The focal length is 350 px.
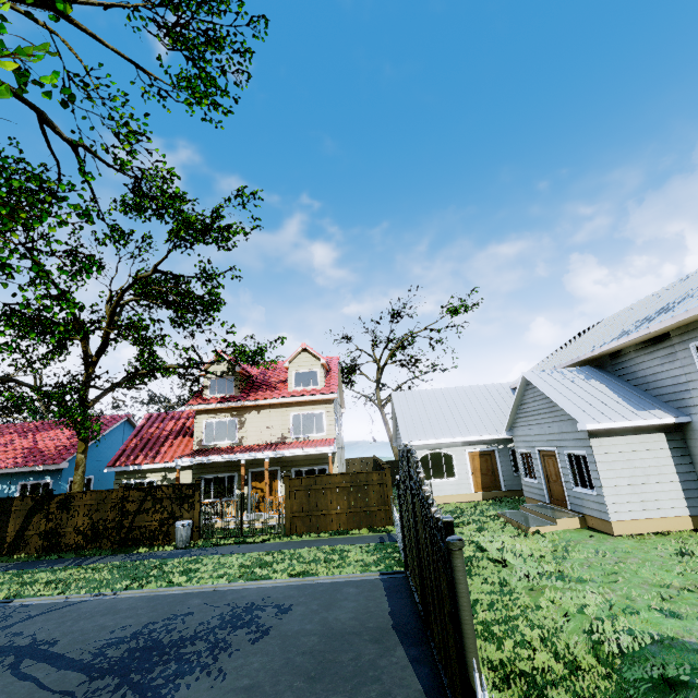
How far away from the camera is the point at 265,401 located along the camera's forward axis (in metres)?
19.7

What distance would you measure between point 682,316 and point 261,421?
18388mm

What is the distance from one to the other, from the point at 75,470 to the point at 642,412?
2398 centimetres

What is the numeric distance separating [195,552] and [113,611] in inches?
186

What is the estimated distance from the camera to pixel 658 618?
6043 millimetres

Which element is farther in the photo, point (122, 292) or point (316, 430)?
point (316, 430)

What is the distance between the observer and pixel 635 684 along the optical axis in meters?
4.57

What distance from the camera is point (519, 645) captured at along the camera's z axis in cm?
584

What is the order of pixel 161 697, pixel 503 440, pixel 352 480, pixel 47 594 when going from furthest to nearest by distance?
1. pixel 503 440
2. pixel 352 480
3. pixel 47 594
4. pixel 161 697

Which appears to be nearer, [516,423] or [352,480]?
[352,480]

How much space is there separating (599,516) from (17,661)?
602 inches

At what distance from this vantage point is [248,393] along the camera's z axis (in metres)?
20.5

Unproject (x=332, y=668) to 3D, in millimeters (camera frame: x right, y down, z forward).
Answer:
(-282, 5320, 5820)

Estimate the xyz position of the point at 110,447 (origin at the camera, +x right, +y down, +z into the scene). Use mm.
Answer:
(-16558, 6858, 24250)

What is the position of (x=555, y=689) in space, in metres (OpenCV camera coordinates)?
(2.80, 4.62, 4.73)

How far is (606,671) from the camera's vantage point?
4.99 meters

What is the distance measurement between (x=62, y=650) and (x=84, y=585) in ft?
14.4

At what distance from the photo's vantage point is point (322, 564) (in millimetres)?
10953

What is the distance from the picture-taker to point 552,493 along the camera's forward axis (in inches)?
560

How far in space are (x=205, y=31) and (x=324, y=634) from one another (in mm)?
21028

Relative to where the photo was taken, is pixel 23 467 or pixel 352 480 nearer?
pixel 352 480

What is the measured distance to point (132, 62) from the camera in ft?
42.9

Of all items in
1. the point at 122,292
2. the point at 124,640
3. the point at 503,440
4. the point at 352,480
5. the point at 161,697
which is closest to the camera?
the point at 161,697
